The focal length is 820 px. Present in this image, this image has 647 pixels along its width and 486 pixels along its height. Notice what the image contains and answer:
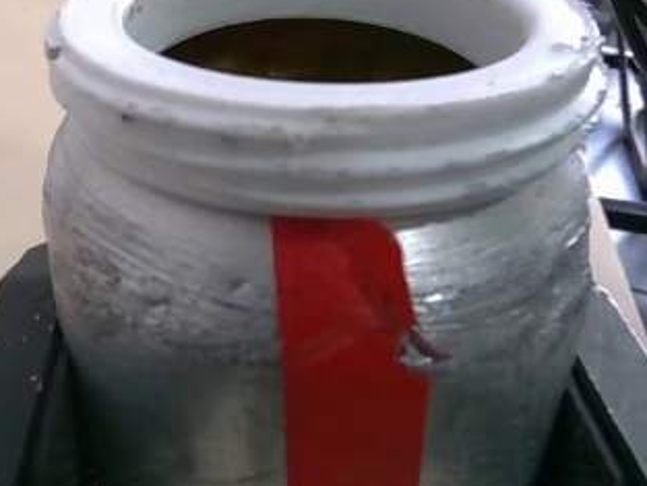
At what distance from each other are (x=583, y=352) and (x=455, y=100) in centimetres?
2.8

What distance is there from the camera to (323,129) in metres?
0.052

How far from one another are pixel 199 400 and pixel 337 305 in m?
0.013

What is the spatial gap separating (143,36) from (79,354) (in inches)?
1.08

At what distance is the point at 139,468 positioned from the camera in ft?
0.218

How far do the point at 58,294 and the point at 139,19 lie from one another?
0.024 metres

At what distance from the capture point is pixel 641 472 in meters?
0.061

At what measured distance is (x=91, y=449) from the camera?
0.072 metres

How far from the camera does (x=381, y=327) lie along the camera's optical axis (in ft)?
0.185

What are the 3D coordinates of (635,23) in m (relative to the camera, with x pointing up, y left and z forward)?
(0.079, -0.111, 0.303)

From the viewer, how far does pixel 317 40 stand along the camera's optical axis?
0.077 m

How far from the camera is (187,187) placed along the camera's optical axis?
5.5 cm

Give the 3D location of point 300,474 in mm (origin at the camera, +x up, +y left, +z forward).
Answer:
(-17, 2, 61)

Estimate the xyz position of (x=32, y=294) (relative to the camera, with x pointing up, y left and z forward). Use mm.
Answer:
(-5, 27, 72)

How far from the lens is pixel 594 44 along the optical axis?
0.062m

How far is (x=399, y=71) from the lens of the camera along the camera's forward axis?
7.7cm

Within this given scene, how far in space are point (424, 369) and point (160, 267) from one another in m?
0.020
